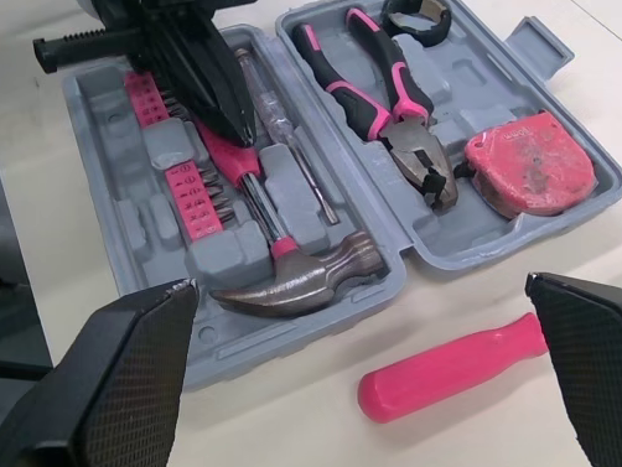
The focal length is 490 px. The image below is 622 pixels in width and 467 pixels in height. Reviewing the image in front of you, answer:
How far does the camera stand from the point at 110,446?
0.203 feet

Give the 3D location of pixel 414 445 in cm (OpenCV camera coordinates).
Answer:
(4.3, 8.8, 19.8)

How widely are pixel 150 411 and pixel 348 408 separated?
5.69 inches

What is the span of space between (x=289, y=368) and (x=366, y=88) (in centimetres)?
16.9

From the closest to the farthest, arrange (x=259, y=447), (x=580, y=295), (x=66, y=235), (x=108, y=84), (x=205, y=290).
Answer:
(x=580, y=295), (x=259, y=447), (x=205, y=290), (x=66, y=235), (x=108, y=84)

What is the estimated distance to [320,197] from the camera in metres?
0.245

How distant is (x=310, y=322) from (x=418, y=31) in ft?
0.677

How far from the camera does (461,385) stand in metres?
0.194

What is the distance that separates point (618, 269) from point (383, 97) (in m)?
0.155

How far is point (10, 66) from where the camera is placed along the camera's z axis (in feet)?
1.037

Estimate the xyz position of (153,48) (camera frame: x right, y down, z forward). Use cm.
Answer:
(-7.6, -8.9, 23.9)

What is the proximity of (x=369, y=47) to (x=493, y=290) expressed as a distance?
167 millimetres

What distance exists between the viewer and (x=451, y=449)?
0.649ft

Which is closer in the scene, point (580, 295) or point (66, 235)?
point (580, 295)

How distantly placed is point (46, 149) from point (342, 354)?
20.4 cm

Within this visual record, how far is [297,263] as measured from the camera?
218mm

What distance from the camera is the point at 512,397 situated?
0.683ft

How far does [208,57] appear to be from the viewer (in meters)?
0.232

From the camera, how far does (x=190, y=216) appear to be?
0.764ft

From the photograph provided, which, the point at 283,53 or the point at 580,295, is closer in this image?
the point at 580,295

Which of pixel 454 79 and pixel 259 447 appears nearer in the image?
pixel 259 447

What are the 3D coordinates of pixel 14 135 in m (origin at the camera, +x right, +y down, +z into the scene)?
(-0.172, -0.057, 0.285)

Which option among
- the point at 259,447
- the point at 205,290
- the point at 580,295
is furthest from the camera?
the point at 205,290
